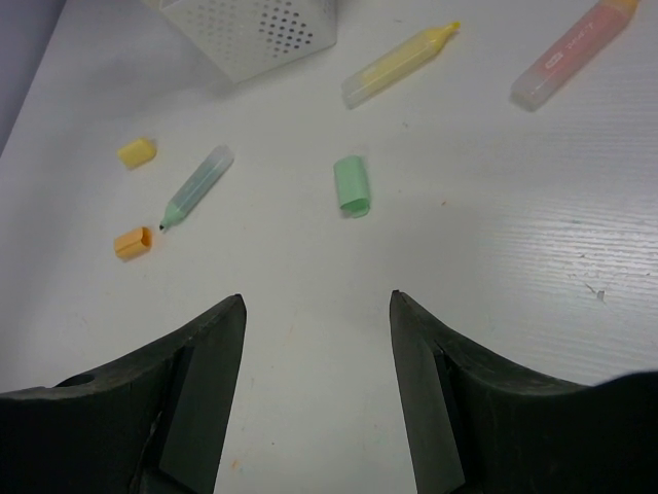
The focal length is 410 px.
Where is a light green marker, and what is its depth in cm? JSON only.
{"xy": [218, 162], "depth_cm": 38.7}
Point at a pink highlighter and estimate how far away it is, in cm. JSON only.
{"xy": [607, 14], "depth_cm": 25.9}
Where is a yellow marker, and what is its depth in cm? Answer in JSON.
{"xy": [140, 151], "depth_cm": 44.1}
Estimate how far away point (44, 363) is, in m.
0.437
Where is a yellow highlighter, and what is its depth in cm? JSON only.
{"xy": [424, 46], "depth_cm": 31.7}
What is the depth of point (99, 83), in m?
0.552
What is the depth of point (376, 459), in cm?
25.7
